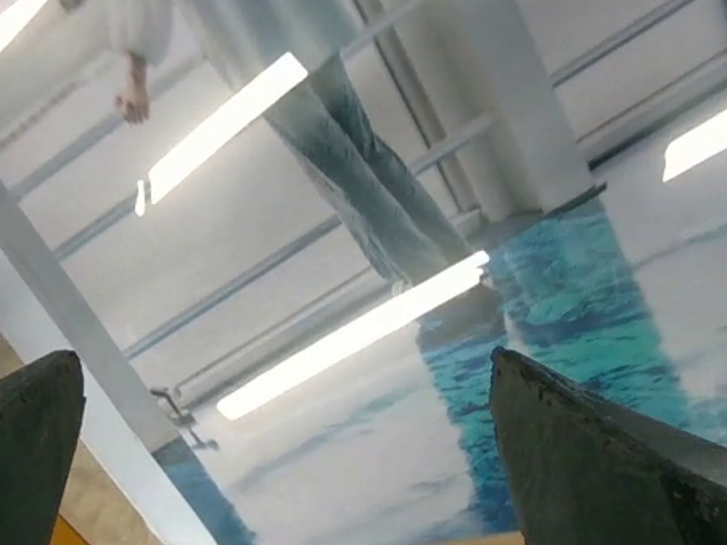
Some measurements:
**Question:** Distance from the point at 388,20 to the point at 143,454 in centimeters? Use a full sentence.
**Answer:** The point at 143,454 and the point at 388,20 sit about 19.2cm from each other.

**Question:** Looking at this photo, what's the depth of the point at 388,20 in centimeters? Use a full sentence.
**Answer:** From the lens, the point at 388,20 is about 17.1cm away.

**Question:** i need the depth for the point at 63,100
Give it in centimeters. Use a full sentence.
**Answer:** From the viewpoint of this photo, the point at 63,100 is 20.3cm away.

**Question:** is the point at 484,15 behind the point at 143,454 depth-wise
(Y/N)
**Answer:** N.

**Question:** For the point at 507,389 and the point at 151,168, which is farther from the camera? Use a full sentence.
**Answer:** Given the point at 507,389 and the point at 151,168, the farther one from the lens is the point at 151,168.

**Question:** Is the camera more than 30cm away from the point at 221,200? (Y/N)
**Answer:** N.

**Question:** How far is the point at 63,100 to the point at 221,200 in centimeters? Use a full sentence.
**Answer:** distance from the point at 63,100 to the point at 221,200 is roughly 5.7cm

